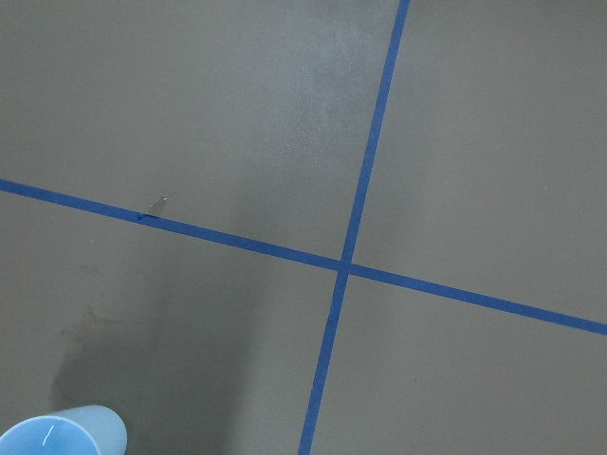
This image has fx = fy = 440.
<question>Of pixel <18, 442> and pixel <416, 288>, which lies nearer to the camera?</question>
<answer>Pixel <18, 442></answer>
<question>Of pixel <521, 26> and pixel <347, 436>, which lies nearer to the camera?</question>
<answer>Pixel <347, 436></answer>
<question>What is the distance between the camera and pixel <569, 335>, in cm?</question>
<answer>41.5 centimetres</answer>
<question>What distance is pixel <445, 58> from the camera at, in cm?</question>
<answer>45.7 centimetres</answer>
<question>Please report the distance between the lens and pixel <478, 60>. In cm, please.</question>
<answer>46.0 centimetres</answer>
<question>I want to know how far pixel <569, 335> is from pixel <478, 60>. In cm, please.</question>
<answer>29.0 centimetres</answer>
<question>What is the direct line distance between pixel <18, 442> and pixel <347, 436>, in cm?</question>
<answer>25.3 centimetres</answer>
